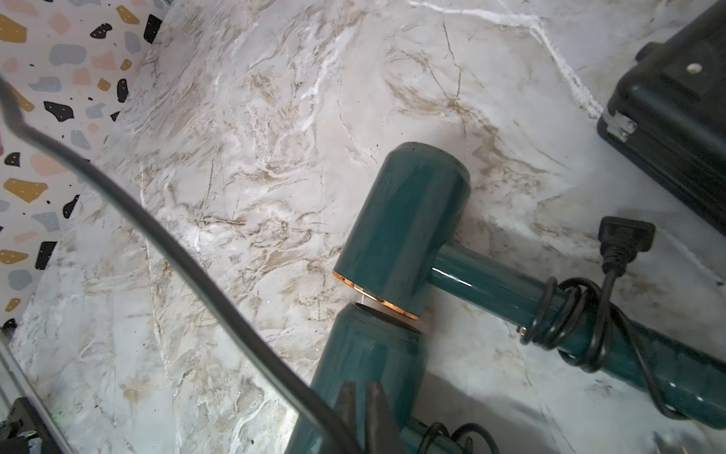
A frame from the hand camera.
Query: Range to point x=475, y=413?
Result: 21.8 centimeters
Query: Distance of point x=139, y=88 from camera < 30 centimeters?
Result: no
Query: Depth ordering question: point x=565, y=101 in front of point x=261, y=245 relative to the camera?
Result: yes
Query: Tell me how far it is between point x=139, y=88 and point x=63, y=65.
Result: 14.5 centimeters
Query: hey which is further back, point x=63, y=65 or point x=266, y=303
Result: point x=63, y=65
Query: Let me know the depth of point x=194, y=115.
Result: 46.9 centimeters
Query: How long would a straight line from point x=266, y=303 to point x=565, y=101 be?
Result: 33.2 centimeters
